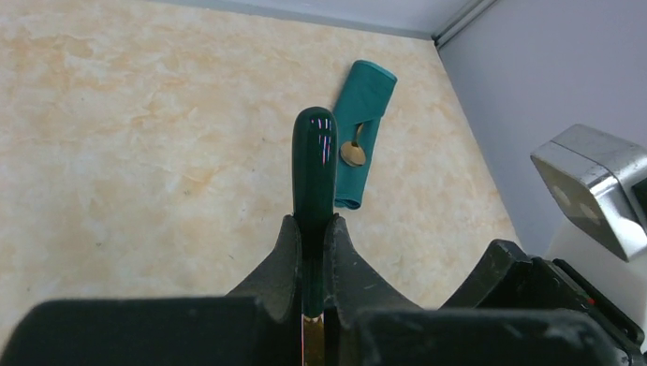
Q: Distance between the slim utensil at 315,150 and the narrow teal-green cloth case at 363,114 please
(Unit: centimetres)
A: It comes to 49.3 cm.
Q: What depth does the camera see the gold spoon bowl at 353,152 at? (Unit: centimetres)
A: 56.7 cm from the camera.
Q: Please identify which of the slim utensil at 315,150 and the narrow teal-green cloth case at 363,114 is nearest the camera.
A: The slim utensil, it seems.
